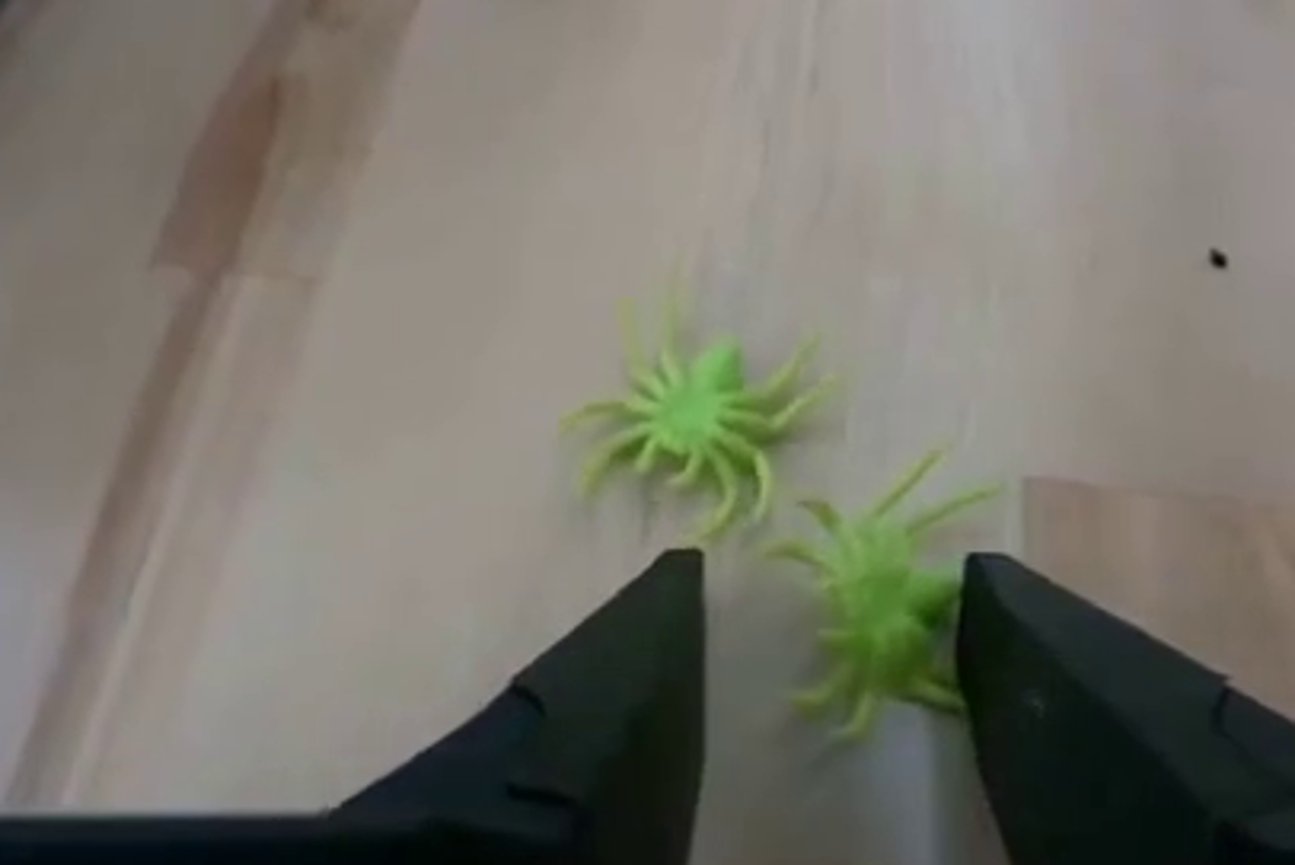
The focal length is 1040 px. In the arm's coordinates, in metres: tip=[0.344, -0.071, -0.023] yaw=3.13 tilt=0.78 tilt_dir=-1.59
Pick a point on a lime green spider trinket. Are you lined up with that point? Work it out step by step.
Lime green spider trinket: pixel (888, 601)
Spot straight below the gripper: (841, 601)
Gap right in the image ~ 0.003 m
Gap up in the image ~ -0.005 m
Image right, in the arm's axes = (cos(yaw), sin(yaw)) = (cos(3.13), sin(3.13)) = (-1.000, 0.012)
Image up, in the arm's axes = (-sin(yaw), cos(yaw)) = (-0.012, -1.000)
Move = gap right * image right + gap up * image up = 0.003 * (-1.000, 0.012) + (-0.005) * (-0.012, -1.000) = (-0.003, 0.005) m
New position = tip + move = (0.344, -0.071) + (-0.003, 0.005) = (0.341, -0.066) m
Distance to move = sqrt((-0.003)**2 + 0.005**2) = 0.006 m
Lined up (within 0.02 m)? 0.006 < 0.02, so yes
